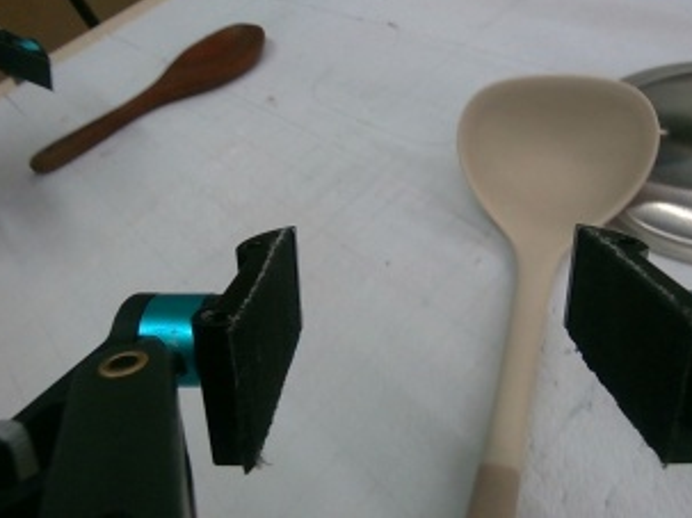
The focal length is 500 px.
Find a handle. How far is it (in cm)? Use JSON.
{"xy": [503, 462], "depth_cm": 16.4}
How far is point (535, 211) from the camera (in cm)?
23.7
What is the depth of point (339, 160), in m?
0.312
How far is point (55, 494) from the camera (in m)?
0.045
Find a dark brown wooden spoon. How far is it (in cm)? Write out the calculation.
Pixel: (224, 55)
Edge pixels: (38, 151), (264, 35)
Span in the image = √((264 − 38)² + (151 − 35)²) = 254 px
Physical span ≈ 20.2 cm
Distance = focal length × physical span / span in the image = 500 × 20.2 / 254 = 39.8 cm
